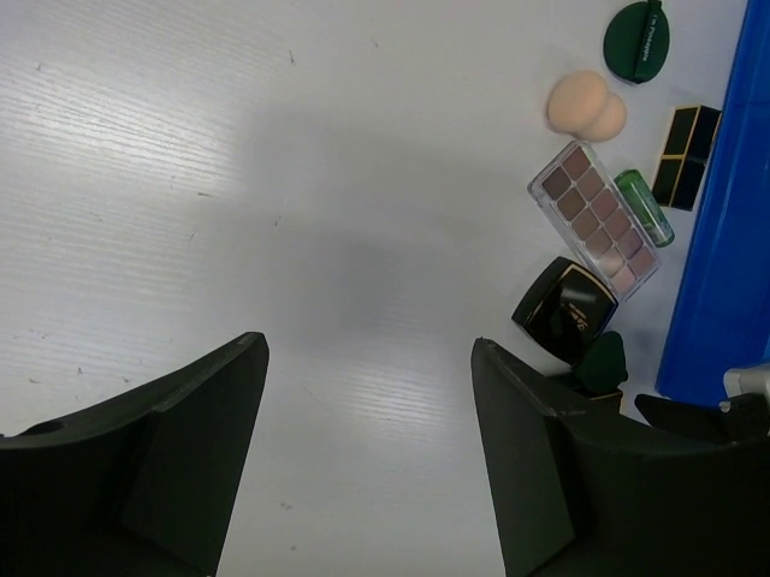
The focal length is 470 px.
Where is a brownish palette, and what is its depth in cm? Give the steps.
Pixel: (575, 192)
Edge pixels: (568, 242), (625, 202)
Span in the image = sqrt((625 - 568)^2 + (242 - 202)^2) = 70 px
Physical span ≈ 5.4 cm
Depth = focal length * physical span / span in the image = 470 * 5.4 / 70 = 36.3 cm
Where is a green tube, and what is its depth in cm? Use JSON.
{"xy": [629, 180], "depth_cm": 34.7}
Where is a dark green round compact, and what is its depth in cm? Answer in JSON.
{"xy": [638, 39], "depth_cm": 32.4}
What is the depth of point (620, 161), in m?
0.355
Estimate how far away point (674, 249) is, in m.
0.390
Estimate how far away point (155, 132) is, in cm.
26.9
